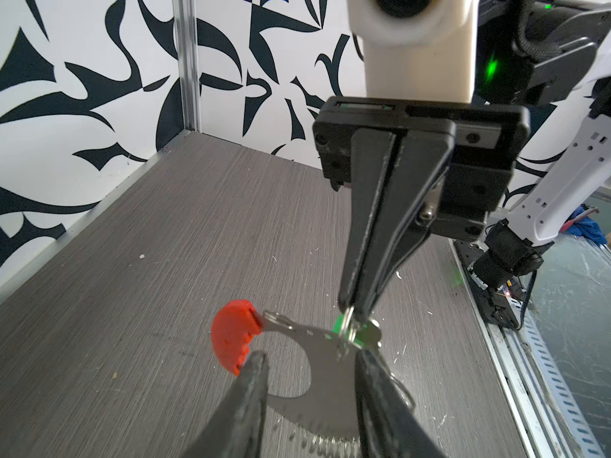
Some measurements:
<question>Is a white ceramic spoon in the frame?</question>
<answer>no</answer>
